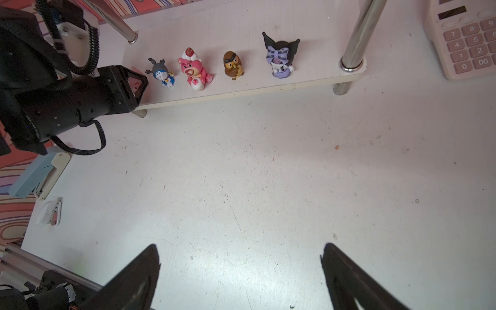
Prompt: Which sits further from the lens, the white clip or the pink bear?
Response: The white clip

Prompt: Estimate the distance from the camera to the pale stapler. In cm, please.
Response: Approx. 46.8 cm

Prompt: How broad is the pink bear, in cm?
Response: Approx. 3.3 cm

